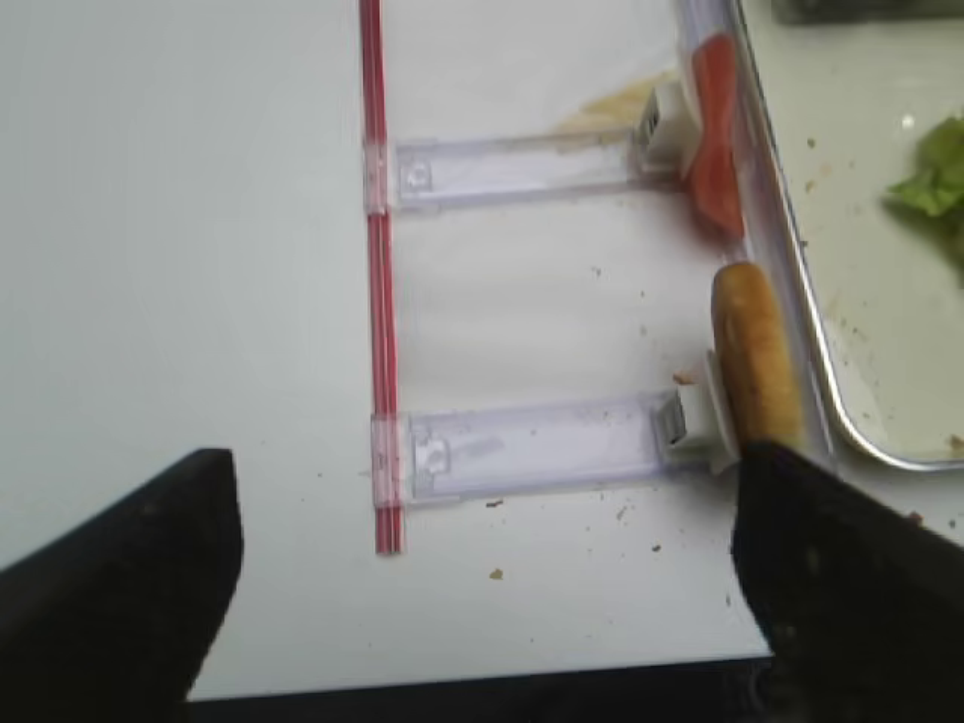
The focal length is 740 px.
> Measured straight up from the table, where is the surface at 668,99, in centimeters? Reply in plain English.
The surface at 668,99 is 4.4 centimetres above the table.
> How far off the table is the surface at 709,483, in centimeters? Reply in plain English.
Measured up from the table, the surface at 709,483 is at 0.0 centimetres.
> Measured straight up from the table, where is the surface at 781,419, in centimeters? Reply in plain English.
Measured up from the table, the surface at 781,419 is at 8.3 centimetres.
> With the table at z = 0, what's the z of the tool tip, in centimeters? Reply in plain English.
The tool tip's height over the table is 19.1 centimetres.
